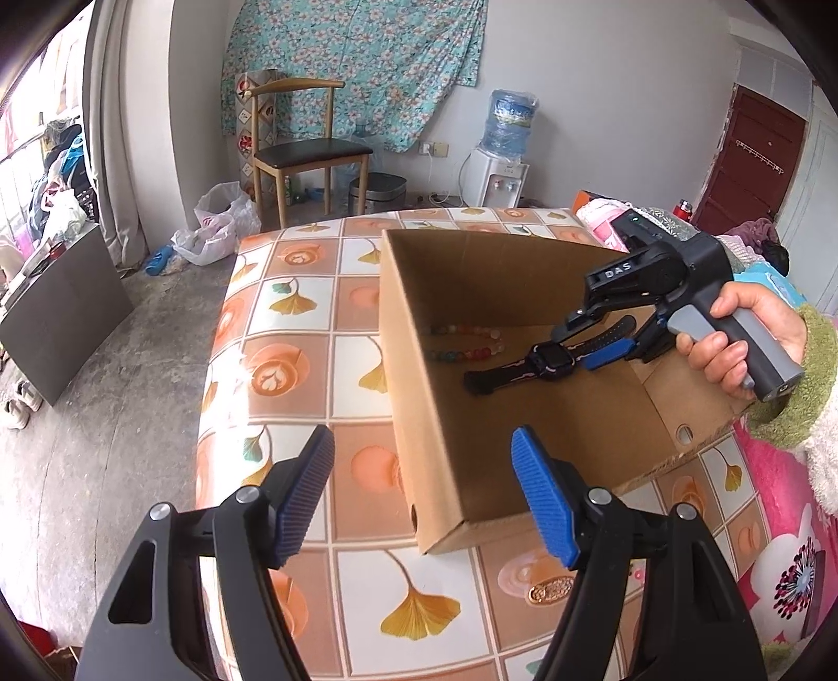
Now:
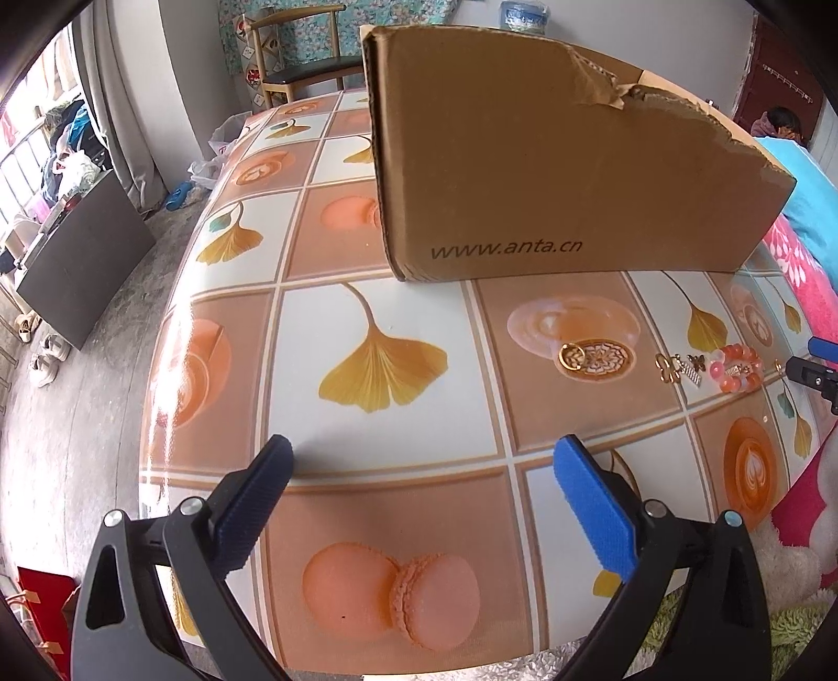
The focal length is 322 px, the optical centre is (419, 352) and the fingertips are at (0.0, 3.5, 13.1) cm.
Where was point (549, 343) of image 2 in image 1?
[523, 587]
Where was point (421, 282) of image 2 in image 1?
[442, 553]
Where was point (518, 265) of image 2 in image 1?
[507, 529]
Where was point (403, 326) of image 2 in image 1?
[431, 586]
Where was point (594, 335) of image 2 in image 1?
[553, 575]
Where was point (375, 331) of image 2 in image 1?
[413, 590]
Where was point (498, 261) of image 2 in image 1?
[494, 527]
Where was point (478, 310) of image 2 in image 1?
[479, 570]
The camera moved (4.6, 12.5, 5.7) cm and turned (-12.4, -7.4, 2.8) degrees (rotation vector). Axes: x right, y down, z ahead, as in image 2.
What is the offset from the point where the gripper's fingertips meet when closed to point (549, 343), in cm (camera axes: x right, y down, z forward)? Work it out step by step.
In image 1: (523, 587)
Lens distortion: too large to triangulate
Depth by eye ≈ 13.7 cm
Right of the camera ≈ 5.8 cm
Down from the camera ≈ -0.4 cm
Offset = (right, down, depth) - fingertips = (5.8, -0.4, 13.7) - (0.0, 3.5, 13.1) = (5.8, -3.9, 0.6) cm
Between the fingers? no
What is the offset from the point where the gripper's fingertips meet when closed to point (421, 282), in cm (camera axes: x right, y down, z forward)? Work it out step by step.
In image 1: (442, 553)
Lens distortion: too large to triangulate
Depth by eye ≈ 15.5 cm
Right of the camera = (x - centre x) · depth / focal length = (421 - 419) · 15.5 / 322 = 0.1 cm
Down from the camera = (y - centre y) · depth / focal length = (282 - 352) · 15.5 / 322 = -3.4 cm
Offset = (right, down, depth) - fingertips = (0.1, -3.4, 15.5) - (0.0, 3.5, 13.1) = (0.1, -6.9, 2.4) cm
Between the fingers? no
